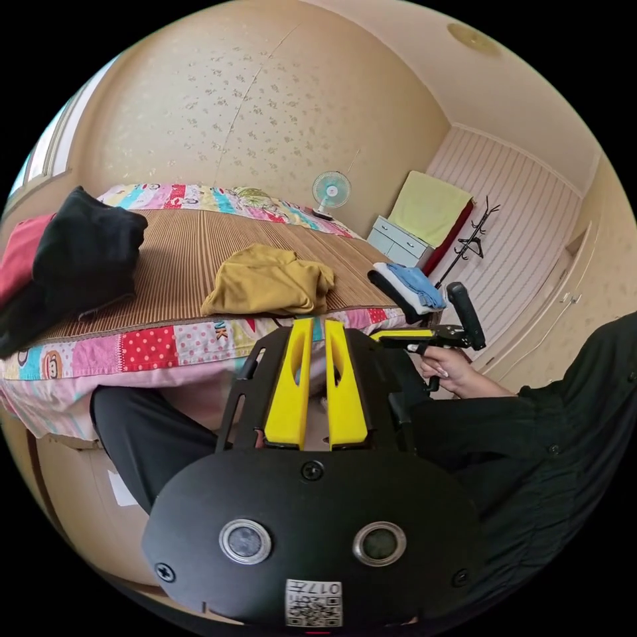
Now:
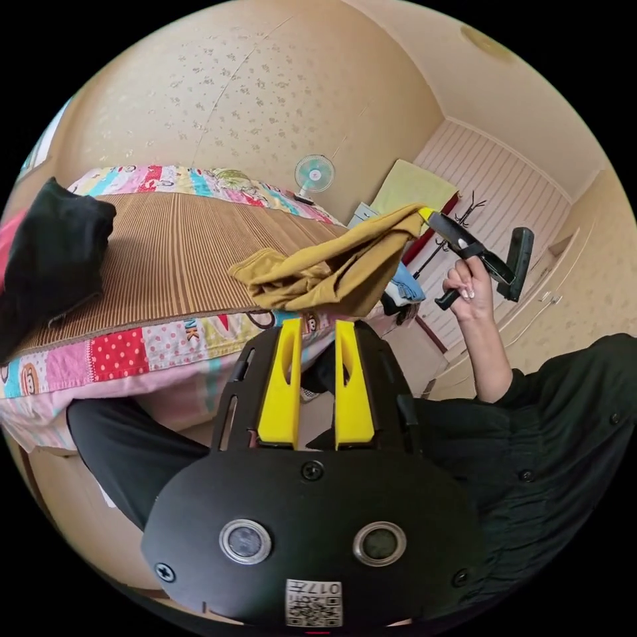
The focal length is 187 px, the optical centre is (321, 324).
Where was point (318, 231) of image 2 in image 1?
[338, 244]
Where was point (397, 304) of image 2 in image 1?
[419, 312]
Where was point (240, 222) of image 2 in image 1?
[263, 237]
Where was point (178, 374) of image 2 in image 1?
[206, 370]
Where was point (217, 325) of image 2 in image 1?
[244, 327]
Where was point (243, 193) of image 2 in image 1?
[265, 210]
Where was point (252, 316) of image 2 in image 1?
[278, 320]
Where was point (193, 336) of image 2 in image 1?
[222, 336]
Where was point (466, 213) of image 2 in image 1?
[482, 219]
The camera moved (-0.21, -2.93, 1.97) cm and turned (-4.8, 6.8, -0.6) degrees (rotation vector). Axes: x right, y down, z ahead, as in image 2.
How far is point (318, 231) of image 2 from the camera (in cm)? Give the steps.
Same point in image 1: (338, 244)
Lens distortion: too large to triangulate
Depth ≈ 111.9 cm
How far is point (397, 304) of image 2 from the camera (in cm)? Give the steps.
Same point in image 1: (419, 312)
Lens distortion: too large to triangulate
Depth ≈ 81.0 cm
